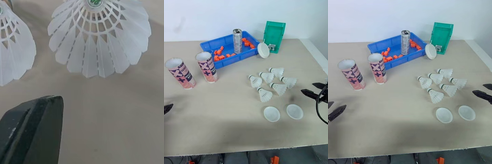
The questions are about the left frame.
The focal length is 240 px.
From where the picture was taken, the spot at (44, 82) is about 6.7 inches away.
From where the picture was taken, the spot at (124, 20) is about 6.5 inches away.
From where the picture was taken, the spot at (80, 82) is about 6.6 inches away.
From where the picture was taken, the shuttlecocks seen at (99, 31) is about 6.7 inches away.
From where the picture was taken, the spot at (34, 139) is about 2.7 inches away.
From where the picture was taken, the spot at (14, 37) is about 7.3 inches away.
